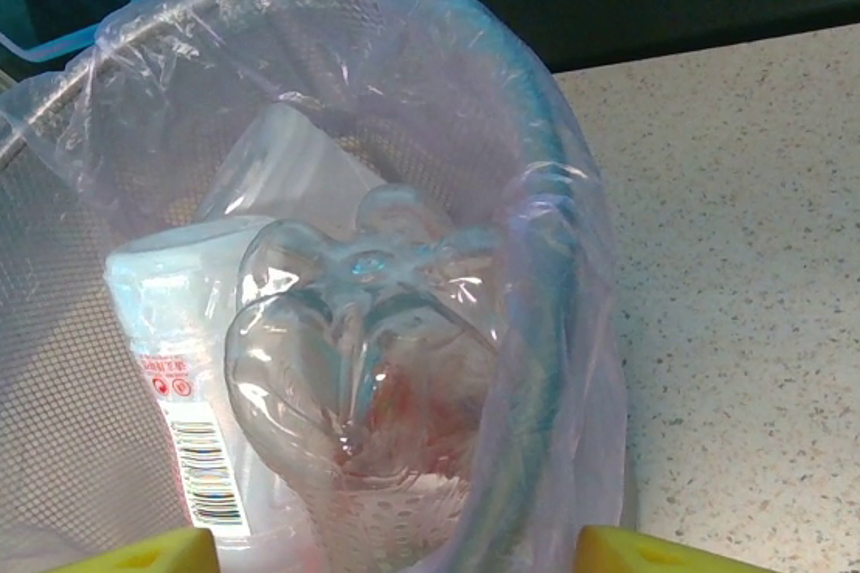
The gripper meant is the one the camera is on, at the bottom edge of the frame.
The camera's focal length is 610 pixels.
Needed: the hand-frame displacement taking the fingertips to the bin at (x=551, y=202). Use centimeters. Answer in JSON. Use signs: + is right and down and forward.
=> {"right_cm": 2.8, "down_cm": -4.5, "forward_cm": 3.8}
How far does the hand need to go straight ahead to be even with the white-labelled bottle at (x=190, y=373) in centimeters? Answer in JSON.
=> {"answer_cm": 8.2}
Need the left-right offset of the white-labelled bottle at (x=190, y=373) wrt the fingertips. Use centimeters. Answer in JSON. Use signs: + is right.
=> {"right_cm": -5.8}
